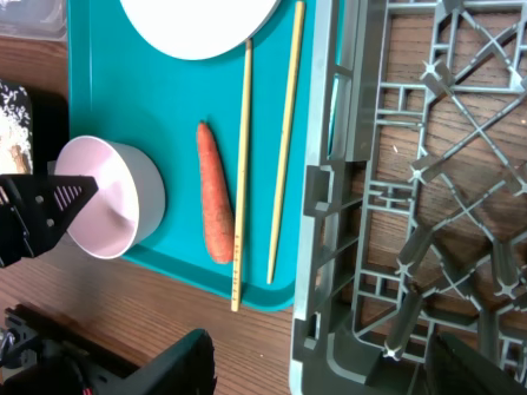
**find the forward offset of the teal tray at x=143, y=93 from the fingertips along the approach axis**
about 32.0cm

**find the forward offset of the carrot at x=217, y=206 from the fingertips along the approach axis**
about 24.0cm

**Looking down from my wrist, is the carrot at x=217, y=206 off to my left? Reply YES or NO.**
YES

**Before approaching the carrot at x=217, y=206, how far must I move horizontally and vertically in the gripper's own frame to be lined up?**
left 9.3cm and down 6.8cm

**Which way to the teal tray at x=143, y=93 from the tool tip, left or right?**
left

